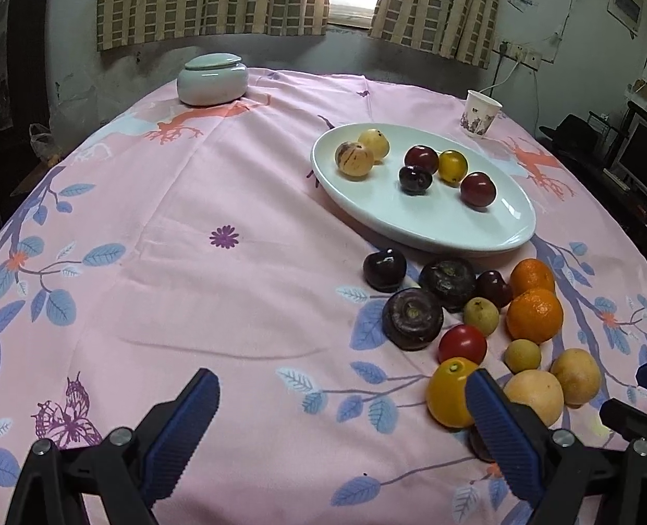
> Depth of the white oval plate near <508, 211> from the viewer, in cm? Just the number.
32.8
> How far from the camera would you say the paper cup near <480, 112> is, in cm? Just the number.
49.7
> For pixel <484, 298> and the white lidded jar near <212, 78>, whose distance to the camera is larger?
white lidded jar near <212, 78>
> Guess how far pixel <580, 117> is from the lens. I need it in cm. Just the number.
108.0
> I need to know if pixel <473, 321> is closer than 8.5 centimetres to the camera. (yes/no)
no
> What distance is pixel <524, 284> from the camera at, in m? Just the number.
0.229
